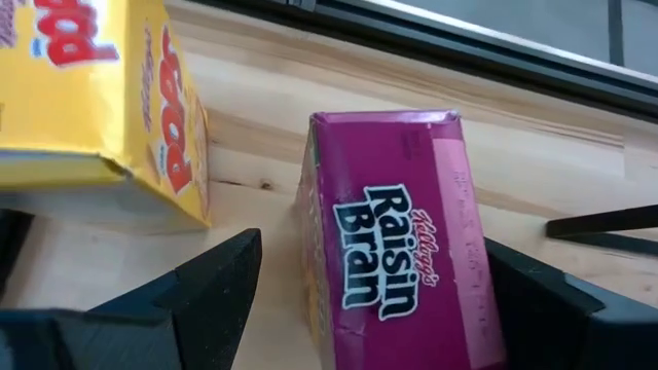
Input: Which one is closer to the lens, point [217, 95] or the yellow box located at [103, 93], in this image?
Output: The yellow box located at [103, 93] is nearer.
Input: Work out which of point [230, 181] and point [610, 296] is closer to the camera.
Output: Closer: point [610, 296]
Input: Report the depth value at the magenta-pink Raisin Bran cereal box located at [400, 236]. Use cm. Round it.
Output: Its depth is about 8cm.
